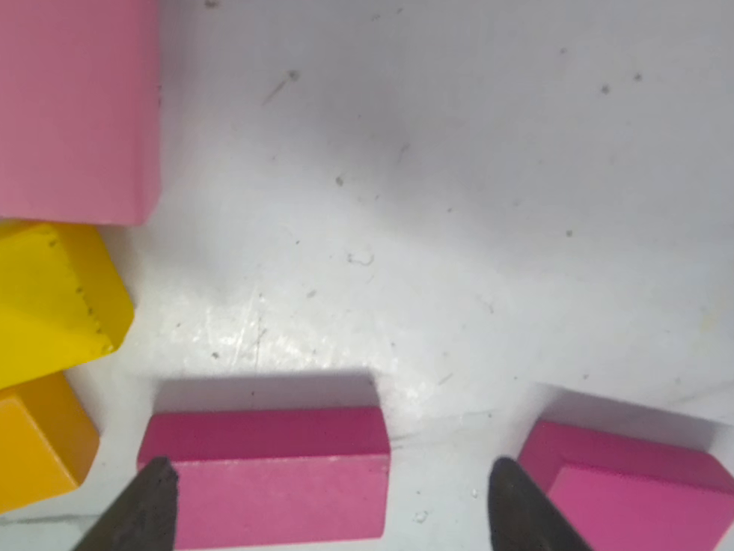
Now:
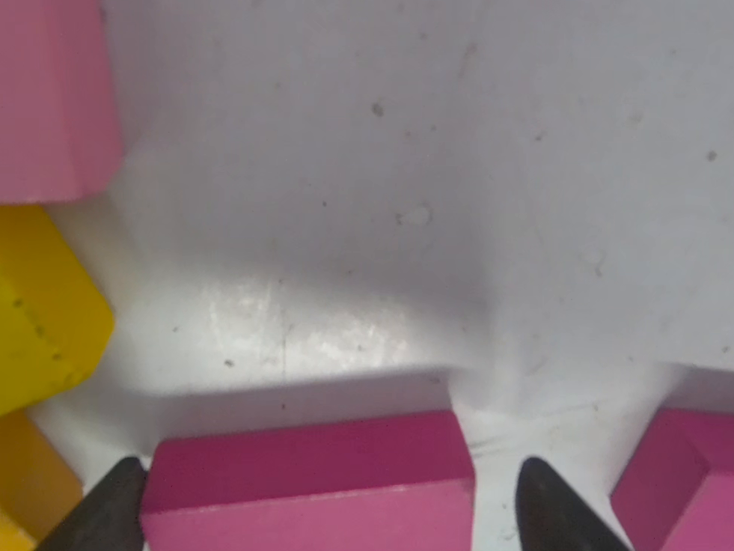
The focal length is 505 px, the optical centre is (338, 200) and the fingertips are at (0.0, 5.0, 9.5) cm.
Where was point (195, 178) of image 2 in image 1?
[207, 217]
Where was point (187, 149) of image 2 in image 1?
[204, 196]
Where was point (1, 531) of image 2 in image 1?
[43, 462]
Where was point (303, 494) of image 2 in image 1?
[263, 456]
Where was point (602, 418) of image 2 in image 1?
[494, 424]
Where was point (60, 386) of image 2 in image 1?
[97, 354]
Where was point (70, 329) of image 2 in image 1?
[109, 313]
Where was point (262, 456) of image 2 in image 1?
[234, 429]
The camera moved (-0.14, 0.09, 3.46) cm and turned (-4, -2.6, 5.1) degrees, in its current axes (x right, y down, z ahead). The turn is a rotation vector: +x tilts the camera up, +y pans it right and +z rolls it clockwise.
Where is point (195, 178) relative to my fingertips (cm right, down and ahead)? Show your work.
Match in image 1: (207, 217)
Lens distortion: small
With the camera's turn undone = (207, 217) rotated by (4, 2.6, -5.1) degrees = (232, 192)
Shift in x = 232 - 195 = 37 px
Pixels from centre = 232 - 338 = -106 px
Depth = (focal length * move right - pixels from centre * move ahead) / shift = (505 * (-0.14) - (-106) * 3.46) / 37 = (-70.7 - (-366.76)) / 37 = 296.06 / 37 = 8.0 cm
Right of the camera = (x - centre x) * depth / focal length = (195 - 338) * 8.0 / 505 = -2.3 cm
Down from the camera = (y - centre y) * depth / focal length = (178 - 200) * 8.0 / 505 = -0.3 cm
Offset = (right, down, depth) - fingertips = (-2.3, -0.3, 8.0) - (0.0, 5.0, 9.5) = (-2.3, -5.3, -1.5) cm
If I closed now, would that point be between the fingertips? no
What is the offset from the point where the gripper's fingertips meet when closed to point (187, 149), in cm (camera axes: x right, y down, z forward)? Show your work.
Match in image 1: (204, 196)
Lens distortion: small
With the camera's turn undone = (204, 196) rotated by (4, 2.6, -5.1) degrees = (227, 172)
Shift in x = 227 - 187 = 40 px
Pixels from centre = 227 - 338 = -111 px
Depth = (focal length * move right - pixels from centre * move ahead) / shift = (505 * (-0.14) - (-111) * 3.46) / 40 = (-70.7 - (-384.06)) / 40 = 313.36 / 40 = 7.8 cm
Right of the camera = (x - centre x) * depth / focal length = (187 - 338) * 7.8 / 505 = -2.3 cm
Down from the camera = (y - centre y) * depth / focal length = (149 - 200) * 7.8 / 505 = -0.8 cm
Offset = (right, down, depth) - fingertips = (-2.3, -0.8, 7.8) - (0.0, 5.0, 9.5) = (-2.3, -5.8, -1.7) cm
If I closed now, would that point be between the fingertips? no
